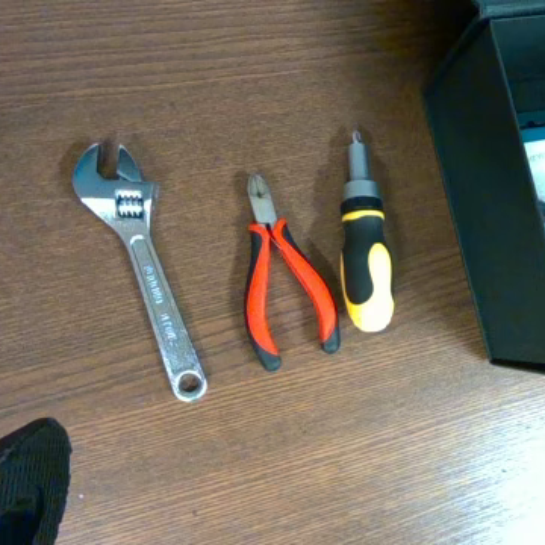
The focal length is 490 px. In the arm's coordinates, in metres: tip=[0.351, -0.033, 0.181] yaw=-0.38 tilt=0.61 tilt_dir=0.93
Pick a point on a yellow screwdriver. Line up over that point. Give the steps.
Yellow screwdriver: pixel (365, 258)
Spot straight below the gripper: (277, 373)
Gap right in the image ≈ 0.044 m
Gap up in the image ≈ 0.065 m
Image right, in the arm's axes = (cos(yaw), sin(yaw)) = (cos(-0.38), sin(-0.38)) = (0.929, -0.371)
Image up, in the arm's axes = (-sin(yaw), cos(yaw)) = (0.371, 0.929)
Move = gap right × image right + gap up × image up = 0.044 × (0.929, -0.371) + 0.065 × (0.371, 0.929) = (0.065, 0.044) m
Goal = tip + move = (0.351, -0.033) + (0.065, 0.044) = (0.416, 0.011) m
Length of the move = √(0.065² + 0.044²) = 0.078 m
Lined up already (within 0.02 m)? 0.078 ≥ 0.02, so no
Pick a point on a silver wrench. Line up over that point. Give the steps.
Silver wrench: pixel (120, 197)
Spot straight below the gripper: (277, 373)
Gap right in the image ≈ -0.089 m
Gap up in the image ≈ 0.095 m
Image right, in the arm's axes = (cos(yaw), sin(yaw)) = (cos(-0.38), sin(-0.38)) = (0.929, -0.371)
Image up, in the arm's axes = (-sin(yaw), cos(yaw)) = (0.371, 0.929)
Move = gap right × image right + gap up × image up = -0.089 × (0.929, -0.371) + 0.095 × (0.371, 0.929) = (-0.047, 0.121) m
Goal = tip + move = (0.351, -0.033) + (-0.047, 0.121) = (0.304, 0.088) m
Length of the move = √((-0.047)² + 0.121²) = 0.130 m
Lined up already (within 0.02 m)? 0.130 ≥ 0.02, so no
